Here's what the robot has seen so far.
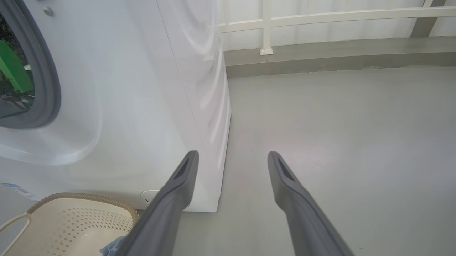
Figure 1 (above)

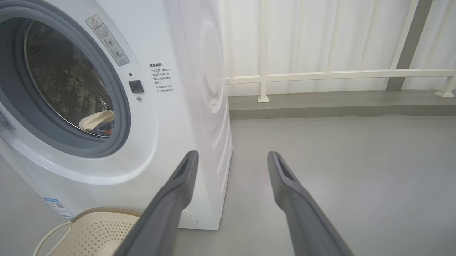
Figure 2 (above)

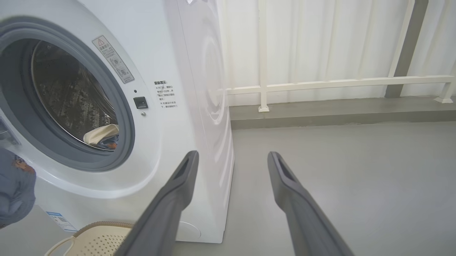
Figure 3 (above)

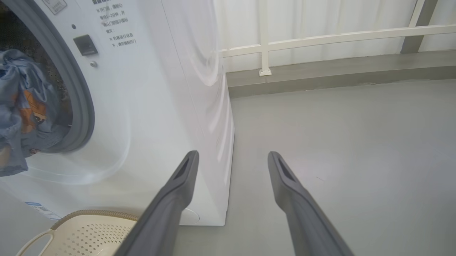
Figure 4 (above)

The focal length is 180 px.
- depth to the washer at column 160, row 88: 221mm
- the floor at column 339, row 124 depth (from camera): 742mm
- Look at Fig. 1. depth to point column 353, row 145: 555mm
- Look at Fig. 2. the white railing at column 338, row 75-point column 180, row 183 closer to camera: Point column 180, row 183
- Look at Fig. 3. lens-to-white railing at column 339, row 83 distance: 1147mm
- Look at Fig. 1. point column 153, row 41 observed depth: 179mm
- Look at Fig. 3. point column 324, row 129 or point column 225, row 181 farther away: Point column 324, row 129
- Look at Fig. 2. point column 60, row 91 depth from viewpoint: 595mm
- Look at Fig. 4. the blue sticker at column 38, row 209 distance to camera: 506mm
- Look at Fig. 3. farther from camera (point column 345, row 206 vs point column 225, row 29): Point column 225, row 29
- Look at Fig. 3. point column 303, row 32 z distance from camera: 1047mm
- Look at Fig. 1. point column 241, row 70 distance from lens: 1006mm
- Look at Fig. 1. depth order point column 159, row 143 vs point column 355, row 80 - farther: Point column 355, row 80
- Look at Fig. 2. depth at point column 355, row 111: 1087mm
